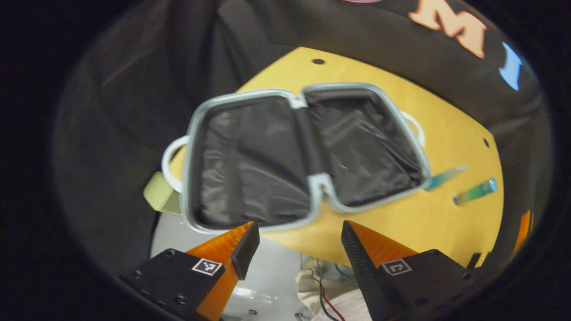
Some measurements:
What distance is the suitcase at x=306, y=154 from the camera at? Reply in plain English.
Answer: The distance from the camera to the suitcase at x=306, y=154 is 270 millimeters.
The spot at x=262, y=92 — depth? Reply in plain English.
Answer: In camera coordinates, the spot at x=262, y=92 has a depth of 342 millimeters.
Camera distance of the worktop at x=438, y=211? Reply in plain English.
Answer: The estimated depth of the worktop at x=438, y=211 from the camera is 260 millimeters.
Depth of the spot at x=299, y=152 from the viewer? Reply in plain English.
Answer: The picture puts the spot at x=299, y=152 at a depth of 285 millimeters.
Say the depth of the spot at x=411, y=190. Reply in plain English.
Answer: Measured from the camera, the spot at x=411, y=190 is 236 millimeters away.
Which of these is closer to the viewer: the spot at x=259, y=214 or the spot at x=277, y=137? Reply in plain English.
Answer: Between the spot at x=259, y=214 and the spot at x=277, y=137, the one more in the foreground is the spot at x=259, y=214.
